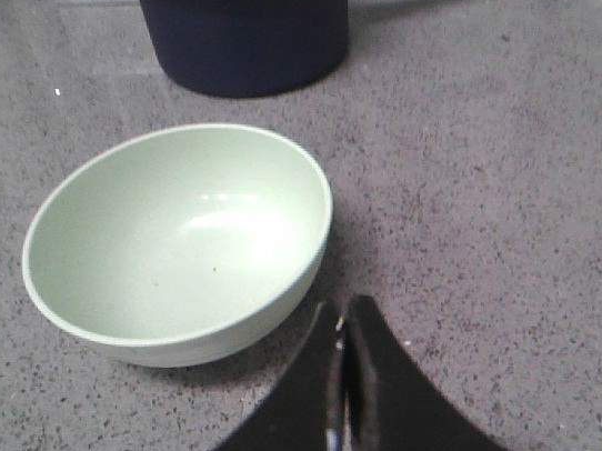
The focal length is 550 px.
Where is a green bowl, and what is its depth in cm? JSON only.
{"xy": [179, 239], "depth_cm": 30.9}
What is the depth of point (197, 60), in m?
0.39
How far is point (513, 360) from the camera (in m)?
0.25
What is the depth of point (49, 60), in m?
0.47
